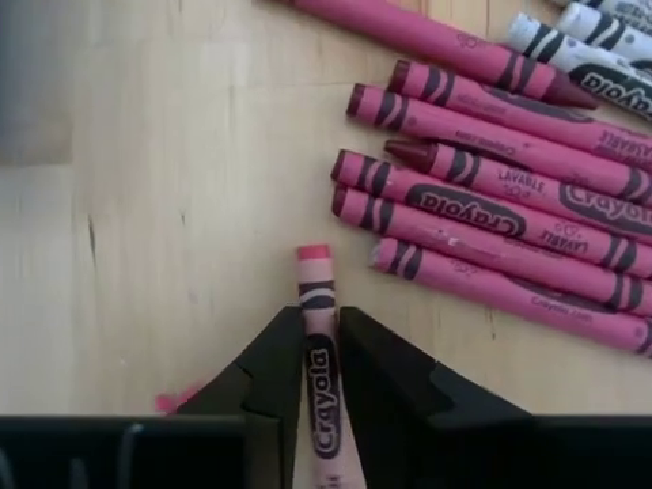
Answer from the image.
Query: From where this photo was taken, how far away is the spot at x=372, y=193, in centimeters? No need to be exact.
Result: The depth is 10 centimeters.
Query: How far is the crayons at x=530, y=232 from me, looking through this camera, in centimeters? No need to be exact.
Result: 10 centimeters.
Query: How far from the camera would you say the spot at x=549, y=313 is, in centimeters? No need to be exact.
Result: It's about 10 centimeters away.
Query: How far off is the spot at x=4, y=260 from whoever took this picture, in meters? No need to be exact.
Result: It's roughly 0.09 meters from the lens.
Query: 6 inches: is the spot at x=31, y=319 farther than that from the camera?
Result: Nope
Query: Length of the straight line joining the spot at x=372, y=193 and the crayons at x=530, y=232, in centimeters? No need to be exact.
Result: I get 3 centimeters.
